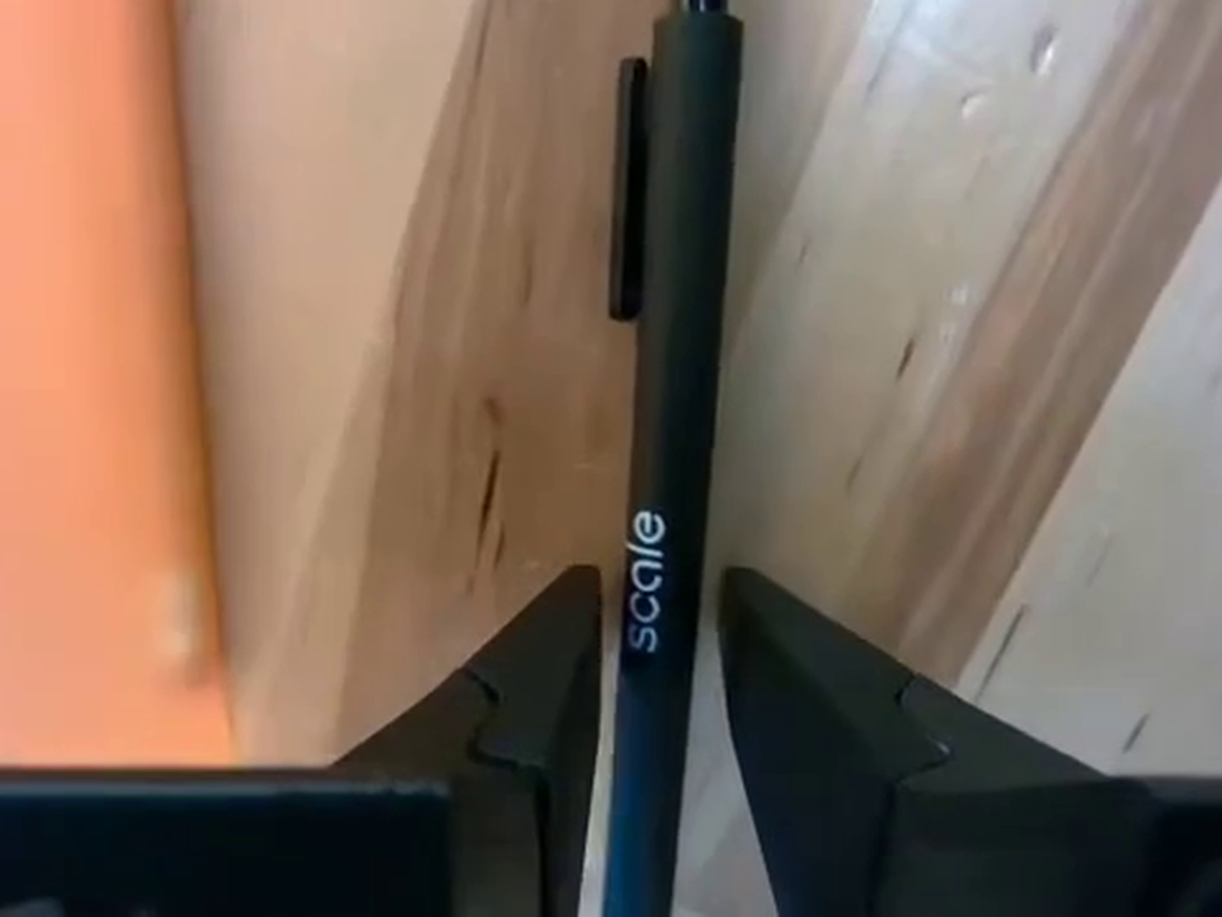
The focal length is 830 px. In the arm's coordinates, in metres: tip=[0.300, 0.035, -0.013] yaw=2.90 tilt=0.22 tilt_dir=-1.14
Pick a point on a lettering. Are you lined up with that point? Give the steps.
Lettering: at (645, 584)
Where the gripper would land: (674, 609)
Error right in the picture ≈ -0.003 m
Error up in the picture ≈ 0.008 m
Picture right, in the arm's axes = (cos(yaw), sin(yaw)) = (cos(2.90), sin(2.90)) = (-0.971, 0.239)
Picture up, in the arm's axes = (-sin(yaw), cos(yaw)) = (-0.239, -0.971)
Move = error right · picture right + error up · picture up = -0.003 · (-0.971, 0.239) + 0.008 · (-0.239, -0.971) = (0.001, -0.008) m
Target = tip + move = (0.300, 0.035) + (0.001, -0.008) = (0.301, 0.027) m
Distance to move = √(0.001² + (-0.008)²) = 0.008 m
Lined up (within 0.02 m)? 0.008 < 0.02, so yes
